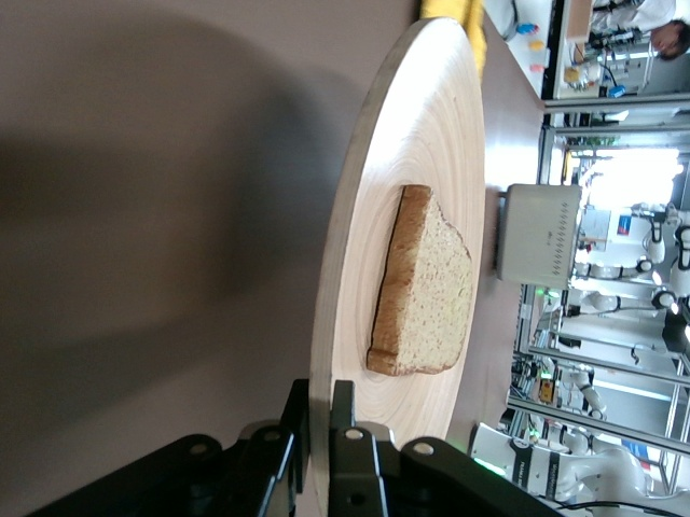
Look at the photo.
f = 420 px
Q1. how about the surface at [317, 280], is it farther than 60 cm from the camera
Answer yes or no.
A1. No

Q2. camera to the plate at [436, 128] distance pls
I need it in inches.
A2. 10.8 in

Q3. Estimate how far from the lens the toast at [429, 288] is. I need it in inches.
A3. 10.7 in

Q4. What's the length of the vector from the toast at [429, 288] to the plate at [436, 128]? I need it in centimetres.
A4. 10.5 cm

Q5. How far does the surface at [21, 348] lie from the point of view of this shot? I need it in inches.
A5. 6.3 in

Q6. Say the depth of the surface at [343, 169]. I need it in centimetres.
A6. 14.8 cm

